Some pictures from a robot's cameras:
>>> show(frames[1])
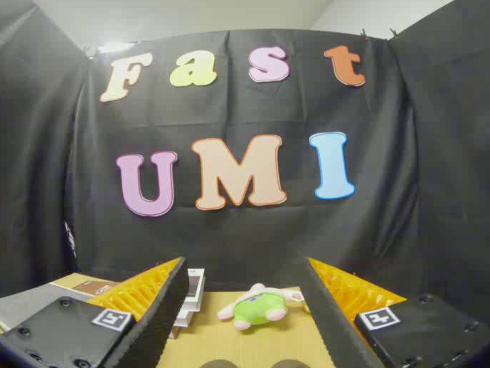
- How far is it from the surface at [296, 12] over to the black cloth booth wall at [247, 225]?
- 237.7 cm
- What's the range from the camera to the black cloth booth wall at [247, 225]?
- 92.5 cm
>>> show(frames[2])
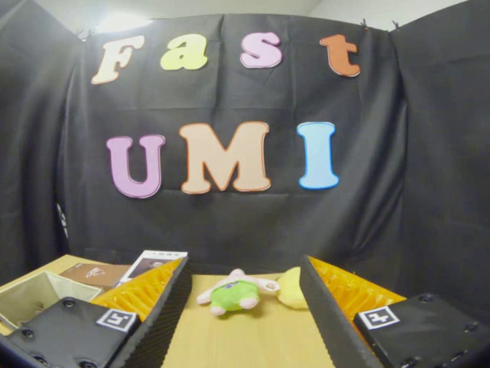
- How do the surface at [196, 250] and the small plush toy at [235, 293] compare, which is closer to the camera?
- the small plush toy at [235, 293]
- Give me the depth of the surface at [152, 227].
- 97.7 cm
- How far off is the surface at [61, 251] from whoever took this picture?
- 87.9 cm
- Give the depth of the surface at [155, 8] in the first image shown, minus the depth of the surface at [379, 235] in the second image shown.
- 51.8 cm
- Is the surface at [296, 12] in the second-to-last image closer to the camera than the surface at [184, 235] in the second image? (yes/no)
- no
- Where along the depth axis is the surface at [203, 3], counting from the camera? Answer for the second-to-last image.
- 149.9 cm
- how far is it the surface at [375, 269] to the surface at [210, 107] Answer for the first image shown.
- 111.3 cm
